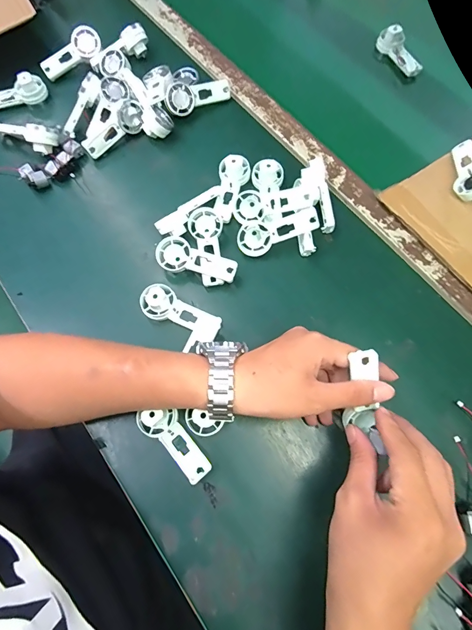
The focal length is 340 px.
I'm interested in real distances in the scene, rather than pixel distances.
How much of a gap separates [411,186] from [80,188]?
433 mm

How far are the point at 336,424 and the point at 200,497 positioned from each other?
6.08 inches

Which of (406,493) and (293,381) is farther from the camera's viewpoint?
(293,381)

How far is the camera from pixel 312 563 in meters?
0.31

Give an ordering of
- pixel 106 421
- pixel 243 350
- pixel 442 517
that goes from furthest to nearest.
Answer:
pixel 106 421, pixel 243 350, pixel 442 517

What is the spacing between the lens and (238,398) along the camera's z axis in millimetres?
285

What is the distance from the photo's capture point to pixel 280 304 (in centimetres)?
40.4

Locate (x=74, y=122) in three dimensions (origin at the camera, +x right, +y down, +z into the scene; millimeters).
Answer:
(-219, -262, 467)

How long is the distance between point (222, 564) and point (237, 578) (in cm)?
1.7

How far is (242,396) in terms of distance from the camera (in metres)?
0.28

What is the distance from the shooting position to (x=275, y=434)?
35.4cm

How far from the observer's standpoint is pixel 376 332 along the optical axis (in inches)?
15.11

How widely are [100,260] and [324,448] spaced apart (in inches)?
13.27

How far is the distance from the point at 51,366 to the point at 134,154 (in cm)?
31.7

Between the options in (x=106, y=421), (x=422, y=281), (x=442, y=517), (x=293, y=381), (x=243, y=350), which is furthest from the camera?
(x=422, y=281)

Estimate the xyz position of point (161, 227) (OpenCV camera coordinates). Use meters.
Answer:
(-0.088, -0.104, 0.406)

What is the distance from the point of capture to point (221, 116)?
48.9cm

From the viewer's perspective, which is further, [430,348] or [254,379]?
[430,348]

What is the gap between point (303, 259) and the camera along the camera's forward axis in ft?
1.36

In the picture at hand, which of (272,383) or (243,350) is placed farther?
(243,350)

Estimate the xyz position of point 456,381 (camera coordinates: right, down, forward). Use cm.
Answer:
(23.2, 6.9, 36.2)

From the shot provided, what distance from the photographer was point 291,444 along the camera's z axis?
1.148 ft

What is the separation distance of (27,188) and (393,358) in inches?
19.46
